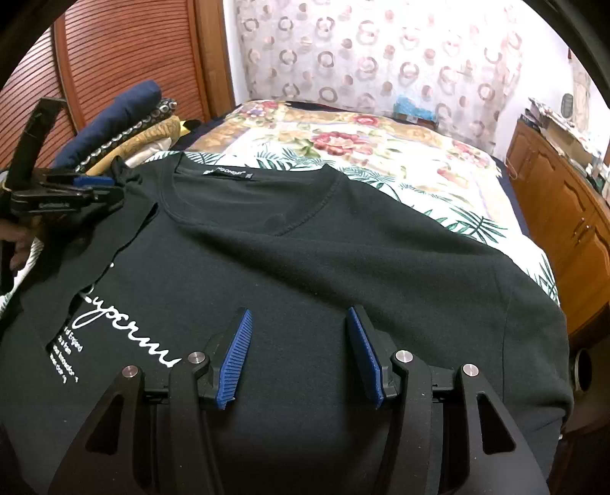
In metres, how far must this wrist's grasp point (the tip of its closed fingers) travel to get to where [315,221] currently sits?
0.07

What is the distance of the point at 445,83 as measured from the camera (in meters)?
1.10

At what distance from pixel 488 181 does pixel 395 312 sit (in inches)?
39.13

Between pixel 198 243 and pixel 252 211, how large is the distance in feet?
0.16

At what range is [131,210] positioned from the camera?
191 millimetres

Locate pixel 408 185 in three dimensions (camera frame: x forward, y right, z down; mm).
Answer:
(646, 335, -204)

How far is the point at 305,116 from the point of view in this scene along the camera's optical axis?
3.422 feet

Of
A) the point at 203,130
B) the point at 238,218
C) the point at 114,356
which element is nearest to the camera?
the point at 114,356

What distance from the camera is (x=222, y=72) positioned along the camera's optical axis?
57.98 inches

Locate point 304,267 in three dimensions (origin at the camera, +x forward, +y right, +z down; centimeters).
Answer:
(13.0, 0.3, 0.9)

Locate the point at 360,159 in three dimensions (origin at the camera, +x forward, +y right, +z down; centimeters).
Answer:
(74.8, 21.1, -32.1)

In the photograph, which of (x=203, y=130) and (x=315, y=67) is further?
(x=315, y=67)

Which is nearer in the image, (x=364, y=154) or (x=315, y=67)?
(x=364, y=154)

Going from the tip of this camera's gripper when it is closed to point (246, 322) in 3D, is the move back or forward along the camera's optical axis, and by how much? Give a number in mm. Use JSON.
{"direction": "back", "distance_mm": 23}

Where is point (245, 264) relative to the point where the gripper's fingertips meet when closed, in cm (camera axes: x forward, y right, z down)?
(1.2, -3.4, -2.9)

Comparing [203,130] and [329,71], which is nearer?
[203,130]

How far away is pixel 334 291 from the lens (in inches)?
4.80

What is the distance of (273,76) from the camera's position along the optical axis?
5.096 ft

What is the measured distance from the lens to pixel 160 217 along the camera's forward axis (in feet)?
0.59

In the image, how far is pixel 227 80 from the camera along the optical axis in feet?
5.20

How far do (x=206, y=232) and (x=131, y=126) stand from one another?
0.27 meters

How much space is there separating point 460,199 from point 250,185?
70.5 centimetres

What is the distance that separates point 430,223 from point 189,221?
179mm

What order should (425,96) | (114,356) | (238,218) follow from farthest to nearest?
(425,96) > (238,218) > (114,356)

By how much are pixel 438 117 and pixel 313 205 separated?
1.81 meters

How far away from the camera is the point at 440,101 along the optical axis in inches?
47.98

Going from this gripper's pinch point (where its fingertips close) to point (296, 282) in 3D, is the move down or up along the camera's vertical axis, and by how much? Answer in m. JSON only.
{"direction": "up", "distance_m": 0.020}
